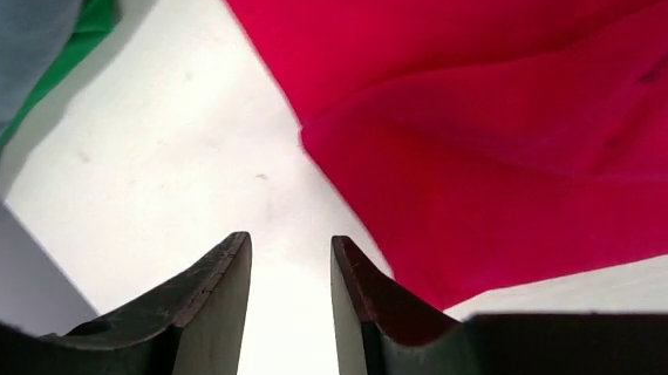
> The green strip at (83,36) is fixed in place; which horizontal direction should the red cloth at (499,76) be shifted to reach it?
a) right
b) left
b
> The red cloth at (499,76): which way does the blue-grey shirt at (7,19) have to move to get there, right or left?
a) right
b) left
a
> Toward the blue-grey shirt at (7,19) in the image: is the red cloth at (499,76) moved up or down?
a) down
b) up
b
> Would a 3 in forward shift leave the gripper's fingertips beyond the blue-grey shirt at (7,19)?
a) No
b) Yes
b
